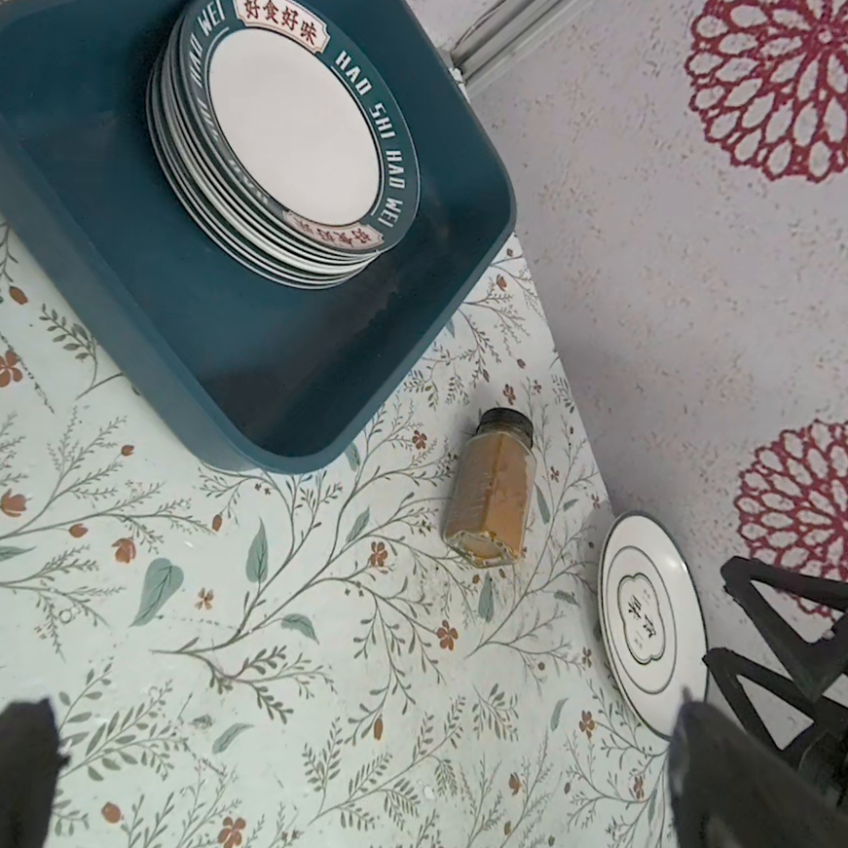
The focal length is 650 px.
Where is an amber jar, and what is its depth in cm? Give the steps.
Position in the image: (484, 526)
Opposite edges: (479, 566), (500, 408)
Size in the image = √((500 − 479)² + (566 − 408)²) = 159 px
Physical size ≈ 11.2 cm
Depth = focal length × physical size / size in the image = 650 × 11.2 / 159 = 45.8 cm
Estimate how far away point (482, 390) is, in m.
0.547
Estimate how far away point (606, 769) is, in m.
0.511
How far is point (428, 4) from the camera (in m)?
0.646
